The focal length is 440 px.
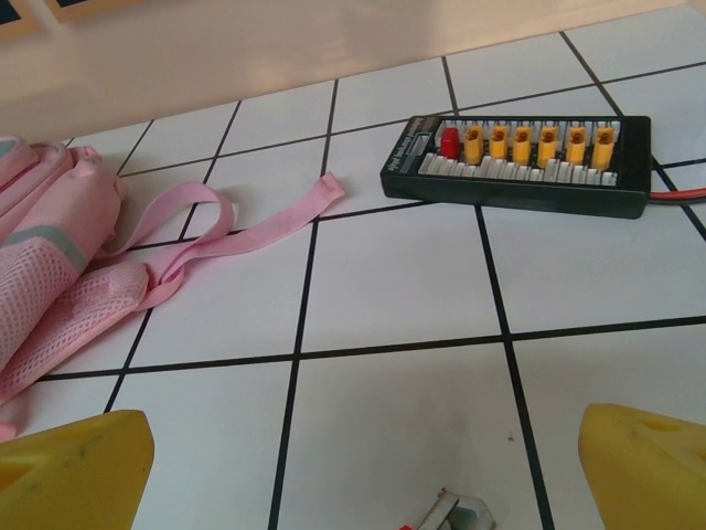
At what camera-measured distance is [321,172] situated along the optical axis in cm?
31.6

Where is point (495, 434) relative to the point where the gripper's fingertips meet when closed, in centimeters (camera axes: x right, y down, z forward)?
(5.4, 3.0, 7.6)

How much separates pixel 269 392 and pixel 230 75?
334 millimetres

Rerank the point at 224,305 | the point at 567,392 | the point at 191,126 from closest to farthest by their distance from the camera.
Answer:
the point at 567,392 → the point at 224,305 → the point at 191,126

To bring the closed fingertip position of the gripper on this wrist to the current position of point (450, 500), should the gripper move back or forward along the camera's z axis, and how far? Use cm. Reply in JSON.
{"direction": "forward", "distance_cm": 5.9}

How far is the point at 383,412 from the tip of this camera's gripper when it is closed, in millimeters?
97

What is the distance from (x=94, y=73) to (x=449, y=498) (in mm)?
482

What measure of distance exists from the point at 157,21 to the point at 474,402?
41.2cm

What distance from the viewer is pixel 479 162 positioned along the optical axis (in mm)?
257

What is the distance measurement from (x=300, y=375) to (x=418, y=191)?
13.1cm

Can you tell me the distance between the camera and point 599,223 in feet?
0.74

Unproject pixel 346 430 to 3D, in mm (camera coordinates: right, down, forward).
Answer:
(-2, 68, 185)

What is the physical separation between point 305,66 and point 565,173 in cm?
27.5

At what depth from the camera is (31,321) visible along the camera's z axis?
0.23 m

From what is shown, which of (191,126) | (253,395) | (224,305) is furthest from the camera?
(191,126)

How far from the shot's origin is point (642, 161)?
22.2 cm

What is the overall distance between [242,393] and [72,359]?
0.12 metres

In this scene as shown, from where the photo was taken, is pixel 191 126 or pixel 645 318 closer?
pixel 645 318

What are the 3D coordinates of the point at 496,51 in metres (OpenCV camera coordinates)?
(0.125, -0.188, 0.374)

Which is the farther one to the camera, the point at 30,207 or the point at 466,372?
the point at 30,207

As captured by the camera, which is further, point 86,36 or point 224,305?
point 86,36

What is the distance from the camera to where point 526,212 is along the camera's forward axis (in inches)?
9.54

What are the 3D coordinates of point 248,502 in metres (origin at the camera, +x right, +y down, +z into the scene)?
(-0.042, 0.094, 0.174)

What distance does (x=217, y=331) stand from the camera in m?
0.24

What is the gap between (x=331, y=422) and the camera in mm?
189

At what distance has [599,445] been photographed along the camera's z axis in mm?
86

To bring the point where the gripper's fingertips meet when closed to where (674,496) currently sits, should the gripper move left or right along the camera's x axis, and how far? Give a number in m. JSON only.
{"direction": "right", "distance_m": 0.048}
